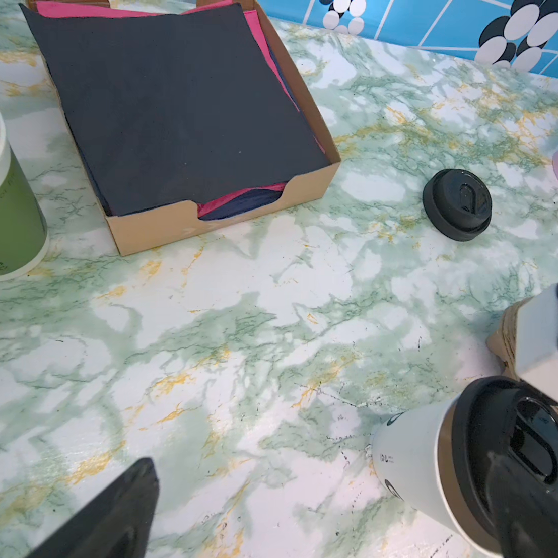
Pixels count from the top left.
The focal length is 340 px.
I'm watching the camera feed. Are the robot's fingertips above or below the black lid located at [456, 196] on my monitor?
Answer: below
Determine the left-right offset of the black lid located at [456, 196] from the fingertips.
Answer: 16.9 cm right
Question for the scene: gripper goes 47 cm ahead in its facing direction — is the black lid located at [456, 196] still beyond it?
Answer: nope
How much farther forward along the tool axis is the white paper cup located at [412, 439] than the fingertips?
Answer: 10.2 cm
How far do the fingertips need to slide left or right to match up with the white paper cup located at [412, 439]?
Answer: 6.7 cm right
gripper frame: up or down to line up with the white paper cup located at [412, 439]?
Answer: down
